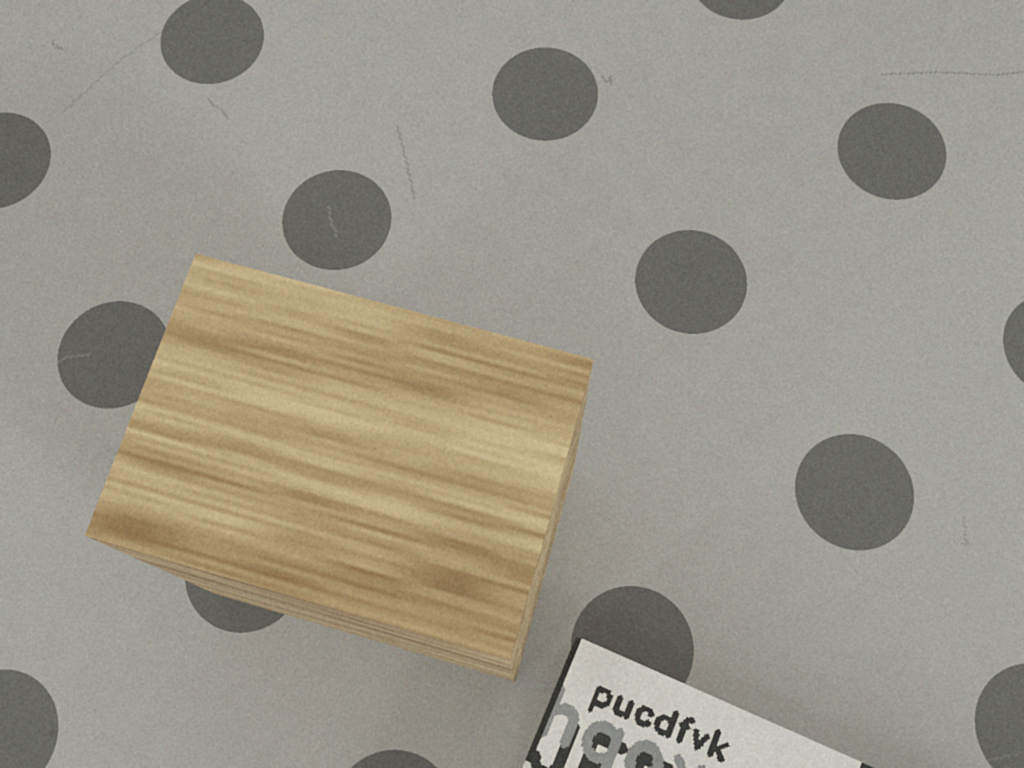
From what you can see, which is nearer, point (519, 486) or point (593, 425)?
point (519, 486)

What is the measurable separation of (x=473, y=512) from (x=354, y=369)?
0.027 metres

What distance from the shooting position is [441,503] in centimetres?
16.0

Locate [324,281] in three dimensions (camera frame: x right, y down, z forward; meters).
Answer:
(-0.040, -0.022, 0.245)

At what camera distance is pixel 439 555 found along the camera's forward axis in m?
0.157

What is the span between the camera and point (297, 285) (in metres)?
0.169

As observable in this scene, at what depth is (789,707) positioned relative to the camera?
0.717 feet

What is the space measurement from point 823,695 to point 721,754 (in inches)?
1.21

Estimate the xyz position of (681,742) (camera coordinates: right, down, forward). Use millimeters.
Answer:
(30, 63, 200)

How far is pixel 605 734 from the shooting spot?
20.0 centimetres

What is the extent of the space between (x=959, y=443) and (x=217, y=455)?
15.1 centimetres

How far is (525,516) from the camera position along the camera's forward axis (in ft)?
0.521

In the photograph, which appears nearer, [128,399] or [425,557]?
[425,557]

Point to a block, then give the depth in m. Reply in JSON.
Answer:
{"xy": [349, 464], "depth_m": 0.161}

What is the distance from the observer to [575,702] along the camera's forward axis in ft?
0.663

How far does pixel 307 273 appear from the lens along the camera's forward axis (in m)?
0.246

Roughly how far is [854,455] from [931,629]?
37 millimetres

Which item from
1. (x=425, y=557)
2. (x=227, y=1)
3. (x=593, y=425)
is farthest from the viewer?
(x=227, y=1)
